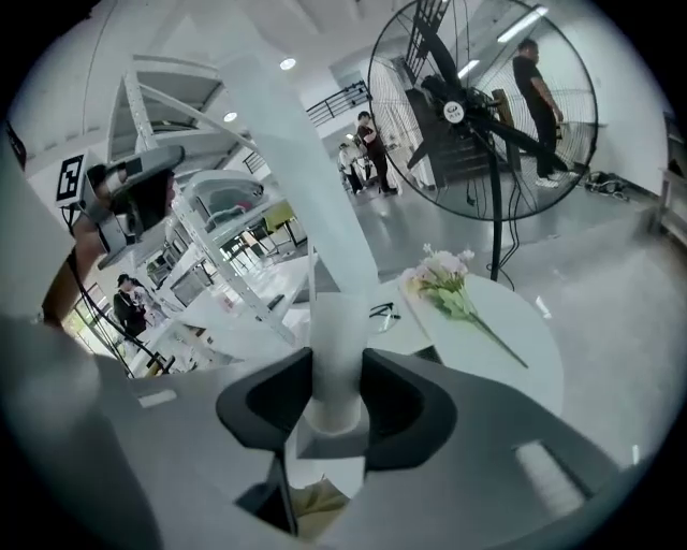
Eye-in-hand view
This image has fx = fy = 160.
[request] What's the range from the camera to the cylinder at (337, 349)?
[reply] 8.7 cm
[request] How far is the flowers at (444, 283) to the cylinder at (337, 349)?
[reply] 30.1 cm
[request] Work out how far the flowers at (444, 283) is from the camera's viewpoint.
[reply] 29.8 cm
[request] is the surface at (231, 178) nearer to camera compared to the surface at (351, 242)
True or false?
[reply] true
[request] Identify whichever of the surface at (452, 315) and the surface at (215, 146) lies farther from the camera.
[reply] the surface at (215, 146)
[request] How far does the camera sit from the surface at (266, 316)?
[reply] 54.0 cm
